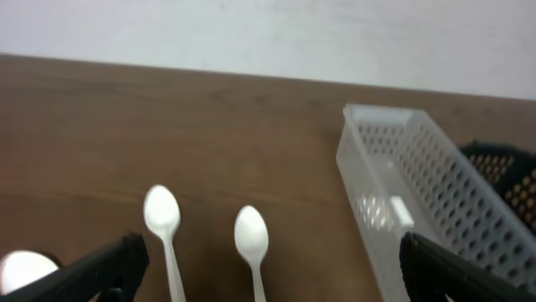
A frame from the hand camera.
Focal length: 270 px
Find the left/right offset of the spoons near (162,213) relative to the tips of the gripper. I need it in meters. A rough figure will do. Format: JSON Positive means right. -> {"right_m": -0.12}
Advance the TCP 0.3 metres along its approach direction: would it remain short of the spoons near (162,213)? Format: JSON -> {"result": false}
